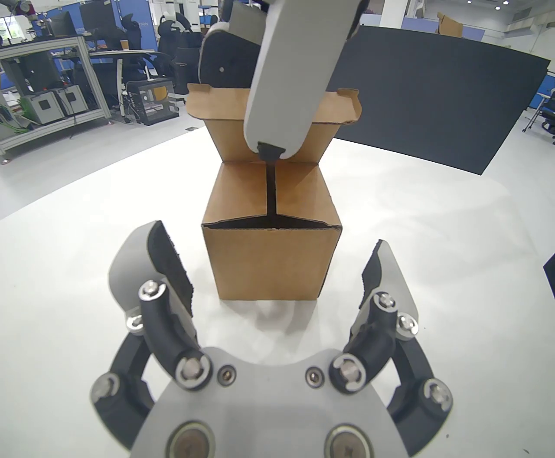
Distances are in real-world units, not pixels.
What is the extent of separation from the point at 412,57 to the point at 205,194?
0.89 m

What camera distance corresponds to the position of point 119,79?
233.1 centimetres

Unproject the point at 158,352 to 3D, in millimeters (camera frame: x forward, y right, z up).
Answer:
(63, -35, -38)

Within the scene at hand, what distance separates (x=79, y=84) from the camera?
2302 millimetres

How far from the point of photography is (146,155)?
0.37 meters

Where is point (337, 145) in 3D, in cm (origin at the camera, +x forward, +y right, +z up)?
(41.2, 13.3, 17.3)

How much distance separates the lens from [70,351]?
0.14 m

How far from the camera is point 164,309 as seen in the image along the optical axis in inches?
2.87

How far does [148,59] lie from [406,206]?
3.92 m

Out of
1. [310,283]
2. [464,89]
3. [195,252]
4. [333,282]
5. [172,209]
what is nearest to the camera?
[310,283]

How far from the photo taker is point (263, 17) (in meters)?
0.09

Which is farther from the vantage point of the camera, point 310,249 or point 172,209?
point 172,209

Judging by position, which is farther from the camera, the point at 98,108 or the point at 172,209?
the point at 98,108

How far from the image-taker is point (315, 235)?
119mm

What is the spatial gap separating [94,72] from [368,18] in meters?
6.73

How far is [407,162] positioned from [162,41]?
427.8cm

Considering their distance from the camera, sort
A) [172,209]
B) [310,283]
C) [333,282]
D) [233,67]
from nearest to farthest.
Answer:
[233,67], [310,283], [333,282], [172,209]

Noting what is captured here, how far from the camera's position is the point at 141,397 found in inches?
2.54

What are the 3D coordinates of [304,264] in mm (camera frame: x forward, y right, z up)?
(138, 23, -22)

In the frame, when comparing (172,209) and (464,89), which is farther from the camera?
(464,89)

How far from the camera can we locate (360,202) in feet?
0.90

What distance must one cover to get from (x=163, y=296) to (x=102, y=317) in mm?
134

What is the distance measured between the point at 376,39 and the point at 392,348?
1.02 metres
